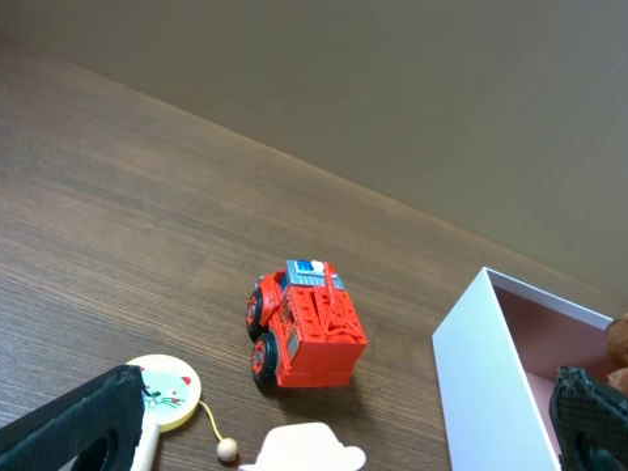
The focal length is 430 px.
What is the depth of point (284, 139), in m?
0.61
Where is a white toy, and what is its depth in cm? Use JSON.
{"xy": [301, 446], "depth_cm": 22.0}
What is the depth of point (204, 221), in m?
0.41
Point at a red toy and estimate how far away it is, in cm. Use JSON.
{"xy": [304, 325], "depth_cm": 25.7}
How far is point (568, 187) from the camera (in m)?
0.61
